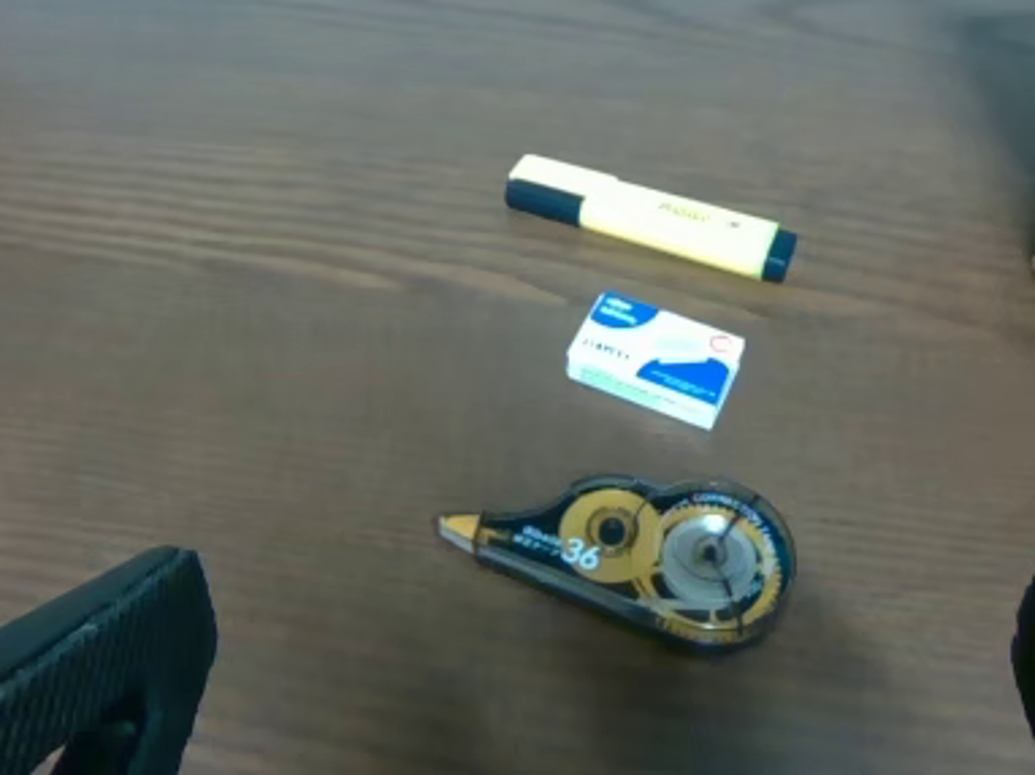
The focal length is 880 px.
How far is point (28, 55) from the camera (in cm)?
43.8
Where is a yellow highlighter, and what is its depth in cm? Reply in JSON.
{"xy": [556, 191], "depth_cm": 35.0}
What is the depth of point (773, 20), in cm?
49.6
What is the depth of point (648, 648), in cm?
23.3
